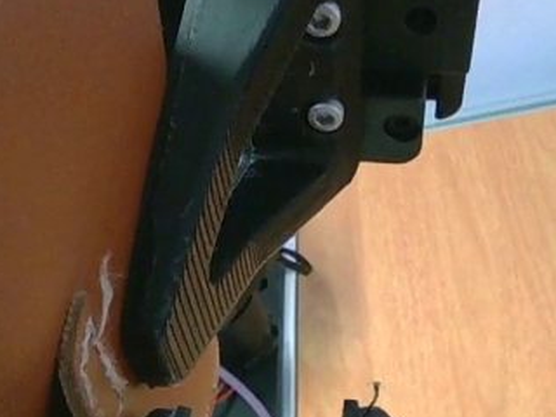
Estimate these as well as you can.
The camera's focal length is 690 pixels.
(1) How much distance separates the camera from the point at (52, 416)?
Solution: 6.5 centimetres or so.
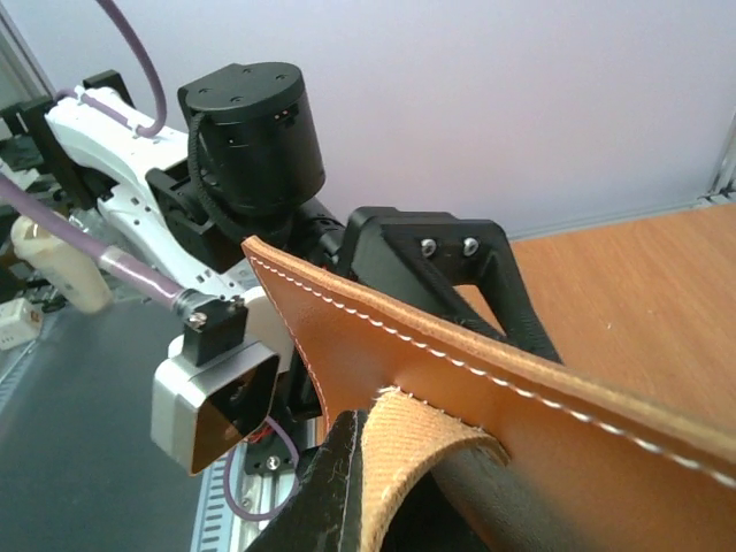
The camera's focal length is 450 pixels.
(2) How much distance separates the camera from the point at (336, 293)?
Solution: 9.2 centimetres or so.
